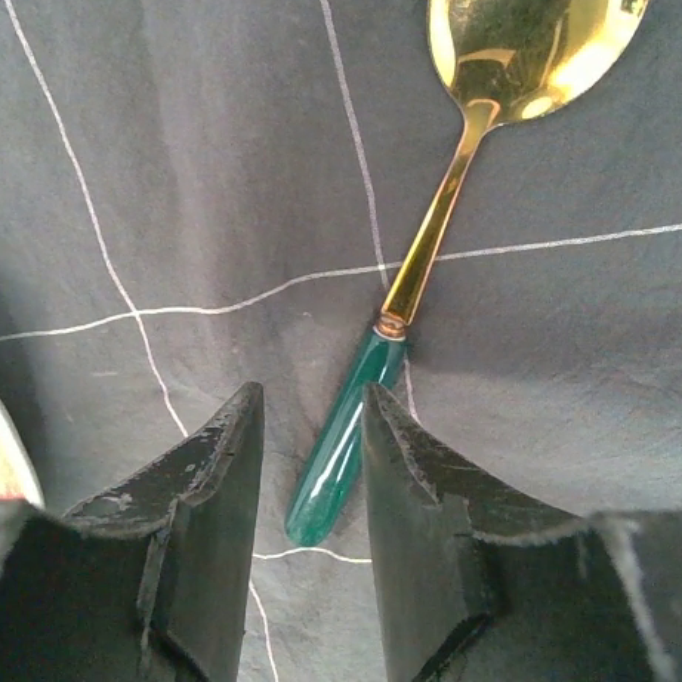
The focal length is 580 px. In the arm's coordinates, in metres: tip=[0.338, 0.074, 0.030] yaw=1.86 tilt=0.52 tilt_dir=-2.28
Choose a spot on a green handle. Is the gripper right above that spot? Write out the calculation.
Green handle: pixel (332, 468)
Spot straight below the gripper: (331, 356)
Gap right in the image ≈ 0.002 m
Gap up in the image ≈ -0.036 m
Image right, in the arm's axes = (cos(yaw), sin(yaw)) = (cos(1.86), sin(1.86)) = (-0.285, 0.958)
Image up, in the arm's axes = (-sin(yaw), cos(yaw)) = (-0.958, -0.285)
Move = gap right × image right + gap up × image up = 0.002 × (-0.285, 0.958) + (-0.036) × (-0.958, -0.285) = (0.034, 0.012) m
Goal = tip + move = (0.338, 0.074) + (0.034, 0.012) = (0.372, 0.086) m
Distance to move = √(0.034² + 0.012²) = 0.036 m
Lined up (within 0.02 m)? 0.036 ≥ 0.02, so no
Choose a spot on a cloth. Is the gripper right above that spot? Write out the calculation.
Cloth: pixel (98, 163)
Spot straight below the gripper: (331, 356)
Gap right in the image ≈ -0.068 m
Gap up in the image ≈ 0.051 m
Image right, in the arm's axes = (cos(yaw), sin(yaw)) = (cos(1.86), sin(1.86)) = (-0.285, 0.958)
Image up, in the arm's axes = (-sin(yaw), cos(yaw)) = (-0.958, -0.285)
Move = gap right × image right + gap up × image up = -0.068 × (-0.285, 0.958) + 0.051 × (-0.958, -0.285) = (-0.029, -0.080) m
Goal = tip + move = (0.338, 0.074) + (-0.029, -0.080) = (0.309, -0.006) m
Distance to move = √((-0.029)² + (-0.080)²) = 0.085 m
Lined up (within 0.02 m)? 0.085 ≥ 0.02, so no
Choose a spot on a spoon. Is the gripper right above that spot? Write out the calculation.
Spoon: pixel (522, 42)
Spot straight below the gripper: (331, 356)
Gap right in the image ≈ 0.040 m
Gap up in the image ≈ 0.082 m
Image right, in the arm's axes = (cos(yaw), sin(yaw)) = (cos(1.86), sin(1.86)) = (-0.285, 0.958)
Image up, in the arm's axes = (-sin(yaw), cos(yaw)) = (-0.958, -0.285)
Move = gap right × image right + gap up × image up = 0.040 × (-0.285, 0.958) + 0.082 × (-0.958, -0.285) = (-0.090, 0.015) m
Goal = tip + move = (0.338, 0.074) + (-0.090, 0.015) = (0.248, 0.089) m
Distance to move = √((-0.090)² + 0.015²) = 0.091 m
Lined up (within 0.02 m)? 0.091 ≥ 0.02, so no
